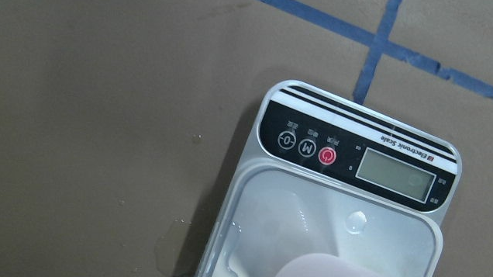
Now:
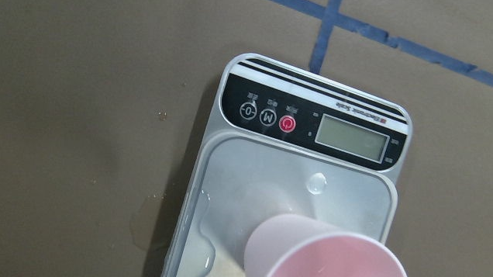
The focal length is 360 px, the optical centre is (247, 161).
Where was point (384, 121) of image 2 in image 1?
[432, 158]
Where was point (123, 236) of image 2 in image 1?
[147, 261]
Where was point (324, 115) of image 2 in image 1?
[367, 148]
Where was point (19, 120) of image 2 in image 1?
[52, 136]
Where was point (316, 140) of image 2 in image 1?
[357, 175]
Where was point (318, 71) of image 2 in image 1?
[363, 101]
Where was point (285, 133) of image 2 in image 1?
[324, 165]
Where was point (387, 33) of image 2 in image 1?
[438, 64]
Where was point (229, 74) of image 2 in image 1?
[270, 101]
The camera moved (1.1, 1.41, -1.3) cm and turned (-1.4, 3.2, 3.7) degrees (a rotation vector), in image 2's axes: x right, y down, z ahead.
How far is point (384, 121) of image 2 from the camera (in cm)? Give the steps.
Same point in image 1: (432, 158)
Lens distortion: small
With the camera's turn undone = (432, 158) rotated by (1.4, -3.2, -3.7) degrees = (407, 138)
Parallax in x = 407 - 384 = 23 px
Pixels from centre = 407 - 247 = 160 px
Depth = (focal length * move right - pixels from centre * move ahead) / parallax = (360 * 1.1 - 160 * (-1.3)) / 23 = (396 - (-208)) / 23 = 604 / 23 = 26.3 cm
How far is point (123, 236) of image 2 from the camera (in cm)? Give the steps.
Same point in image 1: (147, 261)
Lens distortion: small
With the camera's turn undone = (147, 261) rotated by (1.4, -3.2, -3.7) degrees = (132, 260)
Parallax in y = 260 - 236 = 24 px
Pixels from centre = 260 - 161 = 99 px
Depth = (focal length * move down - pixels from centre * move ahead) / parallax = (360 * 1.41 - 99 * (-1.3)) / 24 = (507.6 - (-128.7)) / 24 = 636.3 / 24 = 26.5 cm
